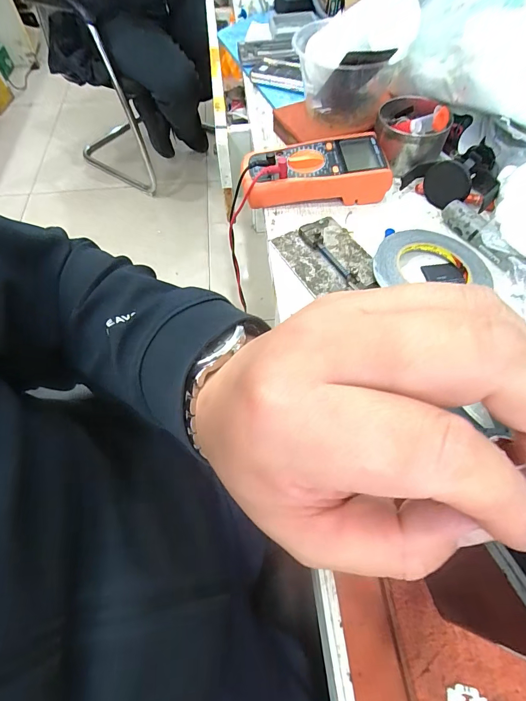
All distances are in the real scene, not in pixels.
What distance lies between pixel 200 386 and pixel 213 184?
1.837m

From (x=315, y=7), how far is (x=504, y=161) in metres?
0.566

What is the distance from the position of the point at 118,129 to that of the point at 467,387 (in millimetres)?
2157

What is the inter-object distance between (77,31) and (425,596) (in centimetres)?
191.9

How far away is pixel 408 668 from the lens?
0.221 m

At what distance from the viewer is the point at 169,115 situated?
1.473 metres

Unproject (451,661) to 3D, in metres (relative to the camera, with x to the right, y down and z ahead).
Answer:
(0.113, 0.186, 0.220)

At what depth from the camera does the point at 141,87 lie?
1354 millimetres

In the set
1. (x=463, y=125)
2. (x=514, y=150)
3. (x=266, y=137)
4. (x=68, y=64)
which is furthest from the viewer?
(x=68, y=64)

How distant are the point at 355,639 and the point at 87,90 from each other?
7.569ft

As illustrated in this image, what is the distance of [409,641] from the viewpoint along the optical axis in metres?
0.225

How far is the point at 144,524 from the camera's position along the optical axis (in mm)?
290

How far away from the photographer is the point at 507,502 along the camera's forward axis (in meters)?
0.092

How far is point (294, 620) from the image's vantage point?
1.558 ft

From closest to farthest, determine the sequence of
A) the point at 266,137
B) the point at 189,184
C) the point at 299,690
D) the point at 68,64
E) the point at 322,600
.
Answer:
the point at 322,600 < the point at 299,690 < the point at 266,137 < the point at 68,64 < the point at 189,184

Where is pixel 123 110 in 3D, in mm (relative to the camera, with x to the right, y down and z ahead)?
(-633, -1090, 1662)

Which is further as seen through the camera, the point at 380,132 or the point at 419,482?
the point at 380,132

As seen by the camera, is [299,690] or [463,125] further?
[463,125]

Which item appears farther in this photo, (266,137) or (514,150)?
(266,137)

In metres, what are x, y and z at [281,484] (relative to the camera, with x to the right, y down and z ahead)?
(0.005, 0.038, 0.103)

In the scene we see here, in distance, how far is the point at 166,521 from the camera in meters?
0.317

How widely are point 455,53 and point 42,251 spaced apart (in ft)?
1.632

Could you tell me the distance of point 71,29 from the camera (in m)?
1.380
